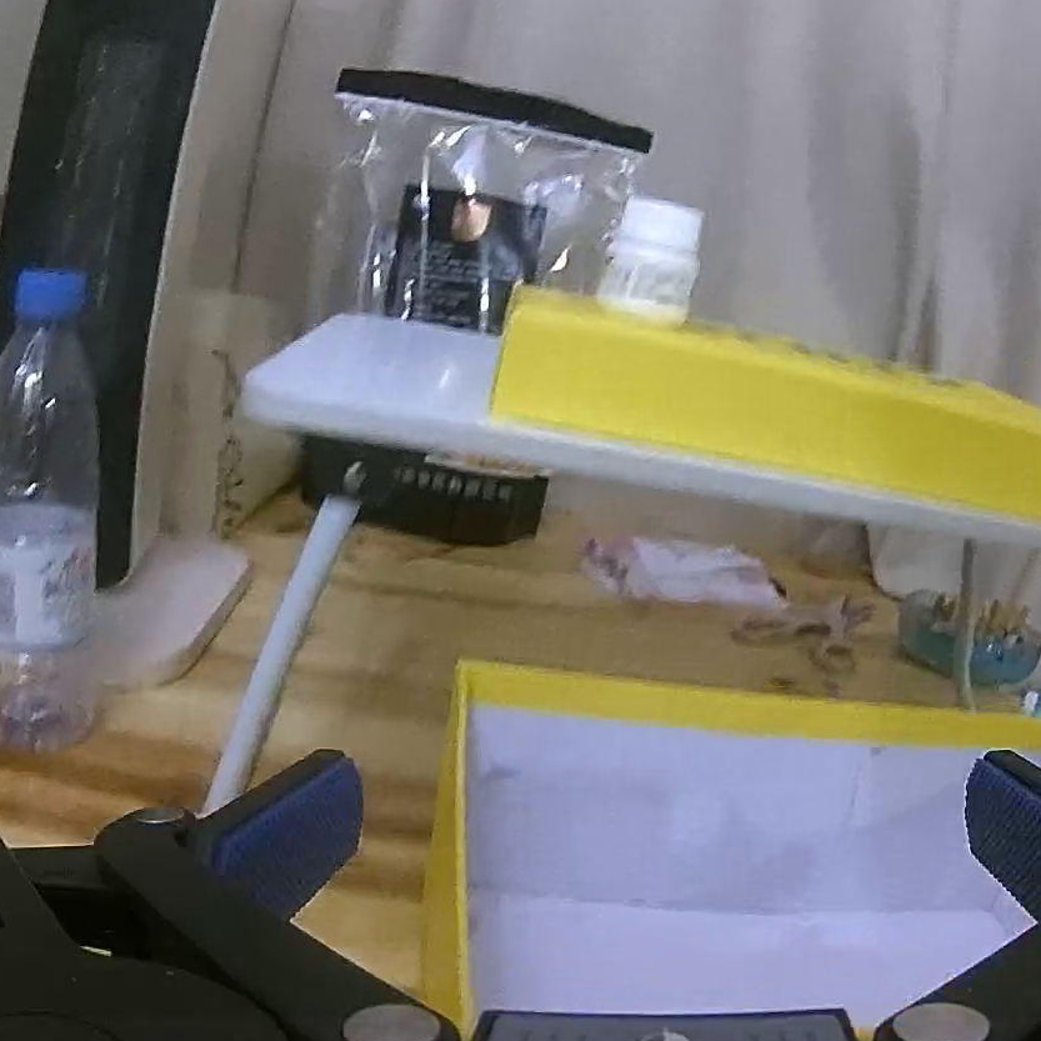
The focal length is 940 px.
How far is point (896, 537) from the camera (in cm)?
99.3
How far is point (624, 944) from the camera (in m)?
0.37
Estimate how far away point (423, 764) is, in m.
0.48
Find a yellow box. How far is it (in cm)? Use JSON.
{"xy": [576, 366], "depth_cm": 31.5}
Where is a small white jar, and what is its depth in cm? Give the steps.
Pixel: (652, 249)
Edges: (609, 247), (696, 269)
Apparent span = √((696 - 609)² + (269 - 247)²) = 90 px
Actual span ≈ 3.7 cm
Depth = focal length · actual span / apparent span = 940 · 3.7 / 90 = 38.6 cm
